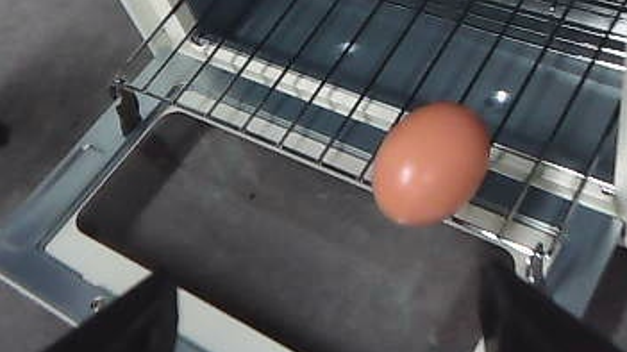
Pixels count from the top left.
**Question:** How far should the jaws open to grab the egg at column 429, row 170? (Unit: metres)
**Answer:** Side to side, the width of the egg at column 429, row 170 is about 0.061 metres.

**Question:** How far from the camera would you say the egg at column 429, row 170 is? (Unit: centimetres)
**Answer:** In camera coordinates, the egg at column 429, row 170 has a depth of 34.2 centimetres.

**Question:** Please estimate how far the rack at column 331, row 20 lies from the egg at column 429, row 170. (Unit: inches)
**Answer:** Measured point to point, the rack at column 331, row 20 and the egg at column 429, row 170 are 7.5 inches apart.

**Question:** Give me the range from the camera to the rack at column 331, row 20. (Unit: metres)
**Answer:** Seen from the camera, the rack at column 331, row 20 lies at a depth of 0.509 metres.

